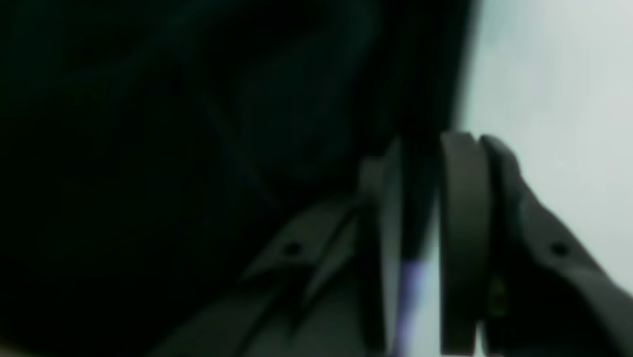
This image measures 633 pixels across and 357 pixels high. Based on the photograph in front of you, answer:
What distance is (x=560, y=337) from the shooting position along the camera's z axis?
0.231 feet

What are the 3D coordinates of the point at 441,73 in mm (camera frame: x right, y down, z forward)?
(35, -29, 139)

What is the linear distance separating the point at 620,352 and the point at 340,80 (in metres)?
0.110

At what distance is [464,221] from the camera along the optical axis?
9.2 centimetres

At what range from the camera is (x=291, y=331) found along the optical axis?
0.077 metres

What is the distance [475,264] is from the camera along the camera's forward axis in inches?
3.58

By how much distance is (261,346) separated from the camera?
69 millimetres

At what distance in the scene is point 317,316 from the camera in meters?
0.082

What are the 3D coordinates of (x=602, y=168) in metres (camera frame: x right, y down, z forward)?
(0.077, -0.003, 0.126)

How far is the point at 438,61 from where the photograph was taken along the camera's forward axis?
0.140 metres

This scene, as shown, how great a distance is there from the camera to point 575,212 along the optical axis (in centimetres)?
12.8

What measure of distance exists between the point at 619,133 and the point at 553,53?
0.030 meters

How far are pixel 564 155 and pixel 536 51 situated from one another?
32 millimetres

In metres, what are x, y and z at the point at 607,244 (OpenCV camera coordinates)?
(0.076, 0.017, 0.122)

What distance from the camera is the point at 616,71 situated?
0.421 feet
